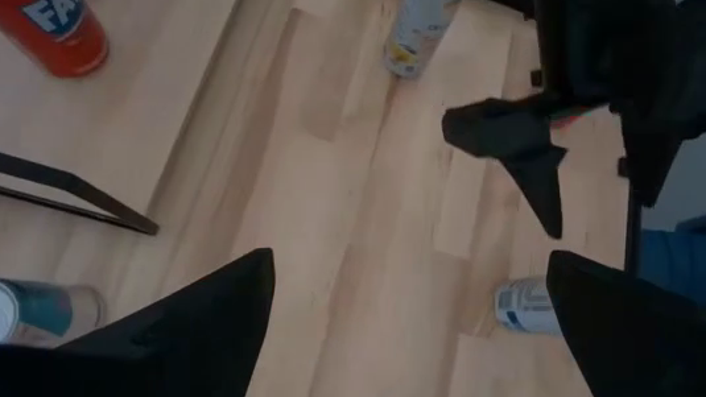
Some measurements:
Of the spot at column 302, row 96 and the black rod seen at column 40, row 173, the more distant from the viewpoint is the spot at column 302, row 96.
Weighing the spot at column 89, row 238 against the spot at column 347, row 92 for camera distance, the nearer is the spot at column 89, row 238.
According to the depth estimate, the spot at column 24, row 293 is twenty-nine centimetres from the camera.
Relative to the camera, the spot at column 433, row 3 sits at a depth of thirty-eight centimetres.
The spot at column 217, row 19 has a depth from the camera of forty-five centimetres.
